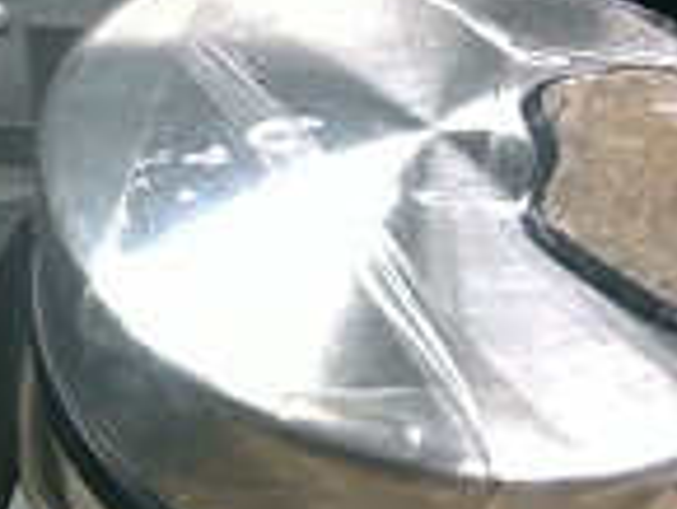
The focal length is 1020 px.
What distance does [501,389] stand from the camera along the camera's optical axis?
0.06 m

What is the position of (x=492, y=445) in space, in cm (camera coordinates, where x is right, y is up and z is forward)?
(0.9, -1.1, 6.0)

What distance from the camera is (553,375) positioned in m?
0.06

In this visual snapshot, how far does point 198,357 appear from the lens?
0.06 meters

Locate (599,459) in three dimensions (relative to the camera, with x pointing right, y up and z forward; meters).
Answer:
(0.015, -0.012, 0.060)

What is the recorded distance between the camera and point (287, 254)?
65 millimetres

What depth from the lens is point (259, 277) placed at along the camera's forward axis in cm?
6.4

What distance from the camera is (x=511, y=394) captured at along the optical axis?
62mm

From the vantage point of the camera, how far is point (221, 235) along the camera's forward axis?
0.215 feet

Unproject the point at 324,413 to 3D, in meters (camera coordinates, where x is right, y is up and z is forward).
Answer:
(-0.001, -0.009, 0.060)

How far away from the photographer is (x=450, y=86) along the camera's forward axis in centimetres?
7.7

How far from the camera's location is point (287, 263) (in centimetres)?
6.5
